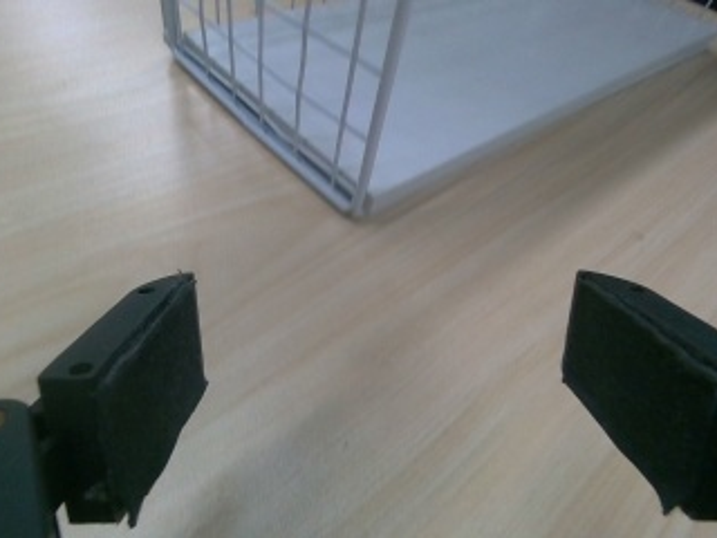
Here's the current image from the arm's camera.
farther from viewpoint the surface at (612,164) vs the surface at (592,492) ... The surface at (612,164).
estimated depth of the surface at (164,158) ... 21 centimetres.
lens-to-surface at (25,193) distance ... 18 centimetres.
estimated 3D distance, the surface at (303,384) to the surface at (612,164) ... 22 centimetres.
